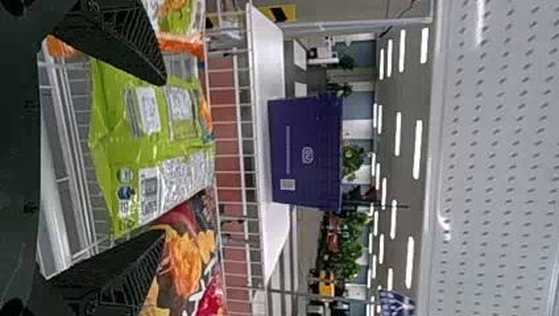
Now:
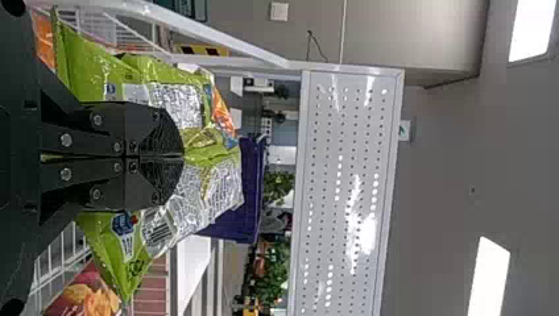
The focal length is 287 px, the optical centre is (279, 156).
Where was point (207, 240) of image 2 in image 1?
[286, 209]
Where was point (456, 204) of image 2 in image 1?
out of view
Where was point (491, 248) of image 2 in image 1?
out of view
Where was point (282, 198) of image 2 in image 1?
[353, 172]
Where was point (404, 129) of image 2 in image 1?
hidden
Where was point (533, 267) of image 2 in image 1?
out of view
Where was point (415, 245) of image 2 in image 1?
hidden
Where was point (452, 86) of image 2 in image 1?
out of view
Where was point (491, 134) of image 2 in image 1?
out of view
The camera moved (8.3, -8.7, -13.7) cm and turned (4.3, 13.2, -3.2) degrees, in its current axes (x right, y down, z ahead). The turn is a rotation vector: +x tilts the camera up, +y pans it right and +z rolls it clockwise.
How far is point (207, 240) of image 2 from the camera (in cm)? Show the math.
Match in image 1: (286, 209)
Lens distortion: small
Without the rotation = (286, 209) rotated by (-4.3, -13.2, 3.2) degrees = (215, 232)
Disparity in x = 215 - 207 = 8 px, too small to triangulate
Estimated depth ≈ 177.5 cm
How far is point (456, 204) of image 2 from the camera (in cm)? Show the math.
Match in image 1: out of view, so can't triangulate
Estimated depth ≈ 229.3 cm
